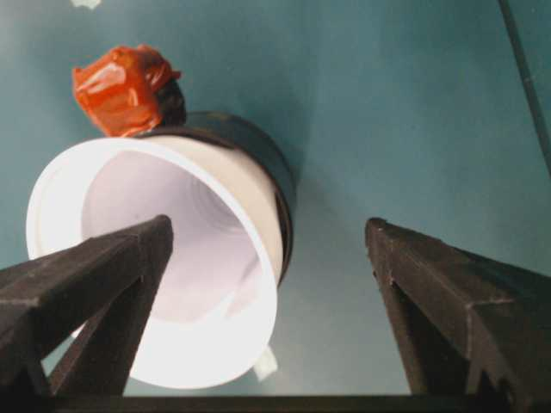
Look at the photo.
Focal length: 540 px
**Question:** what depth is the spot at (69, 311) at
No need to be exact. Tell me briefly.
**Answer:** The z-distance from the camera to the spot at (69, 311) is 3 in.

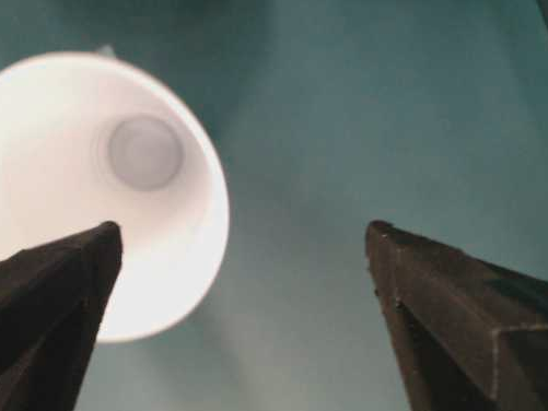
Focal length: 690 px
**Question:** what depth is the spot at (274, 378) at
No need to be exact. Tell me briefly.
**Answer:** The z-distance from the camera to the spot at (274, 378) is 11 in.

